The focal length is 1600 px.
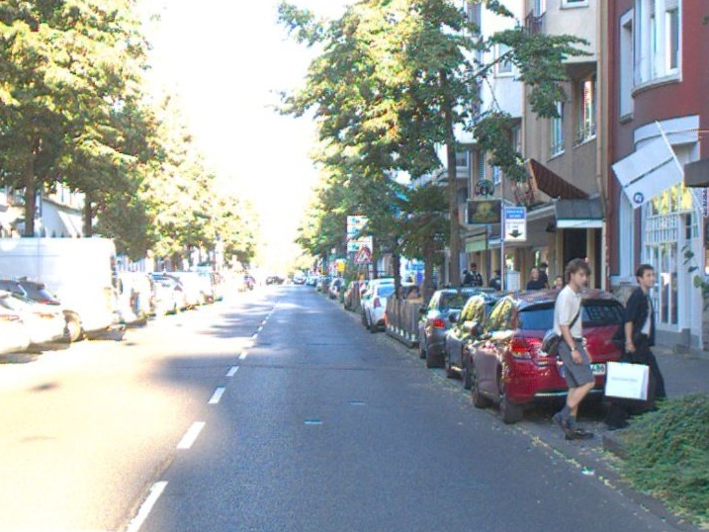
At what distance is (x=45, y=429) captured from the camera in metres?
17.3

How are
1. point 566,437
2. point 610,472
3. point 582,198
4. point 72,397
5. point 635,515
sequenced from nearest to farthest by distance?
point 635,515
point 610,472
point 566,437
point 72,397
point 582,198

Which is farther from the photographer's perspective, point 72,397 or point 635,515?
point 72,397

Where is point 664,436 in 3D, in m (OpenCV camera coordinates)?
(2.52, 1.32, 13.02)

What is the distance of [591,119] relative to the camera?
41546 mm

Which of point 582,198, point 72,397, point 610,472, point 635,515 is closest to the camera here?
point 635,515

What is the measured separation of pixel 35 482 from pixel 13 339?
1808 centimetres

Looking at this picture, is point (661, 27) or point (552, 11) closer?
point (661, 27)

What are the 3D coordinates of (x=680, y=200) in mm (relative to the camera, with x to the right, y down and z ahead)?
(6429, -1226, 31613)

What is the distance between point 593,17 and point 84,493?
29988 millimetres

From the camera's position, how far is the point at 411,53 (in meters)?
35.3

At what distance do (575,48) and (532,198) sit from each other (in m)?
4.30

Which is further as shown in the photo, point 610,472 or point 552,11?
point 552,11

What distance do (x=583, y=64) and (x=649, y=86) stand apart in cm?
873

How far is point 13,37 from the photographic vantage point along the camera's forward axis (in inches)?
1022

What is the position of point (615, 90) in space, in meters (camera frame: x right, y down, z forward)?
(6.16, -3.96, 37.90)

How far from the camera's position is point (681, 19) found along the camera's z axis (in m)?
30.3

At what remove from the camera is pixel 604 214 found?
126 ft

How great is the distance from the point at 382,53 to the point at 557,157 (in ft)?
40.9

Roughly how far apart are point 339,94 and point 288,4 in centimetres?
240

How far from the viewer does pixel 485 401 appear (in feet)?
70.7

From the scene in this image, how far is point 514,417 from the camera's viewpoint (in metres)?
19.0

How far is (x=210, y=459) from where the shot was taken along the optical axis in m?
14.0
